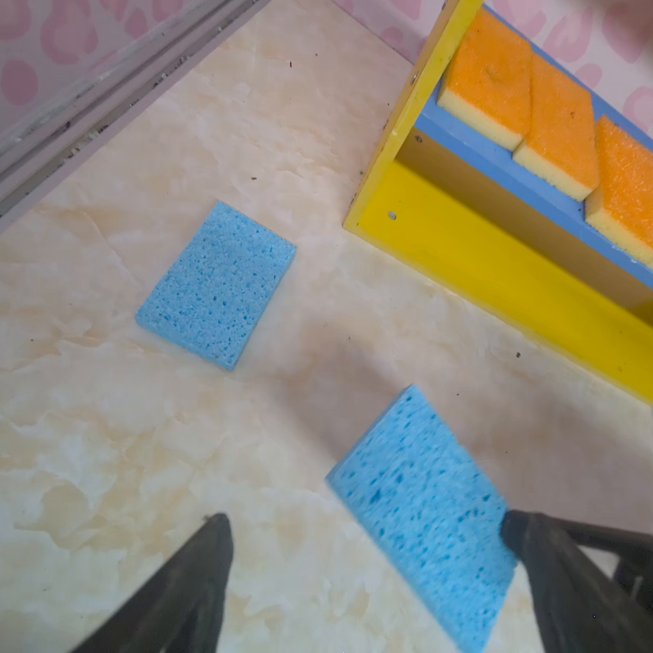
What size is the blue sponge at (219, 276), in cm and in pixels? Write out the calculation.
Physical size ~ 11.8 cm
Opposite edges: (181, 347), (250, 220)
Size in the image = sqrt((250 - 181)**2 + (347 - 220)**2) = 145 px
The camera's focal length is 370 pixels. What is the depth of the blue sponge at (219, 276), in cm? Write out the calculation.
Depth = focal length * physical size / size in the image = 370 * 11.8 / 145 = 30.1 cm
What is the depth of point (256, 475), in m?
0.269
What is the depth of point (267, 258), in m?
0.318
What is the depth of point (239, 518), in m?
0.256
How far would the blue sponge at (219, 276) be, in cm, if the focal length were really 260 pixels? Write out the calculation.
Depth = focal length * physical size / size in the image = 260 * 11.8 / 145 = 21.2 cm
